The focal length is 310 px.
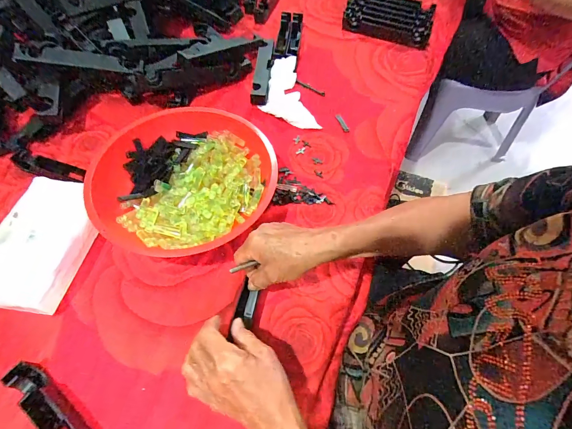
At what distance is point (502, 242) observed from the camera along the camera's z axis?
26.4cm

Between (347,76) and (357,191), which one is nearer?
(357,191)

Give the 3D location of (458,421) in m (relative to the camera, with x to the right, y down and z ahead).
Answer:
(0.112, 0.134, 0.201)

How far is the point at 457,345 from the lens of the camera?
239 mm

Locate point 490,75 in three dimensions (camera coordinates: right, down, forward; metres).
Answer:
(0.593, -0.402, 0.902)

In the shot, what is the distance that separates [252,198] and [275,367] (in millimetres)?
229

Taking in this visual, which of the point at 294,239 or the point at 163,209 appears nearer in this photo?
the point at 294,239

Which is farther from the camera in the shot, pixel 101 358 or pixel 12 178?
pixel 12 178

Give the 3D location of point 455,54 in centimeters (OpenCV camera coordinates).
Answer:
(47.2, -44.5, 86.4)

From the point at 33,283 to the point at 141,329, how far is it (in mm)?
137

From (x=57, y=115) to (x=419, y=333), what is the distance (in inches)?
26.33

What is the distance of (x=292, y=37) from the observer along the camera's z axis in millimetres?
719

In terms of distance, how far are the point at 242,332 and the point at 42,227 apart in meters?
0.285

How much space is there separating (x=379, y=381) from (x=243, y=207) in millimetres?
278

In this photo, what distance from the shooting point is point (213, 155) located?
486 millimetres

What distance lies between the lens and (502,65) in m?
0.872

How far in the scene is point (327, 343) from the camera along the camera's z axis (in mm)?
383

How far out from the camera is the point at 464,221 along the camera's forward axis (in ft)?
1.132

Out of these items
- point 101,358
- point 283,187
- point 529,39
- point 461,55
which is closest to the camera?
point 101,358

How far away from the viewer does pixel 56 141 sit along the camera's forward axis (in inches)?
21.99

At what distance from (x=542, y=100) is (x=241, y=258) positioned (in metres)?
1.063

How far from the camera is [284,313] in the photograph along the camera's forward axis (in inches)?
15.78

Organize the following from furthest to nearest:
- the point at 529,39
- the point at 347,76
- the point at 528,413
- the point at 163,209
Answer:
the point at 529,39, the point at 347,76, the point at 163,209, the point at 528,413
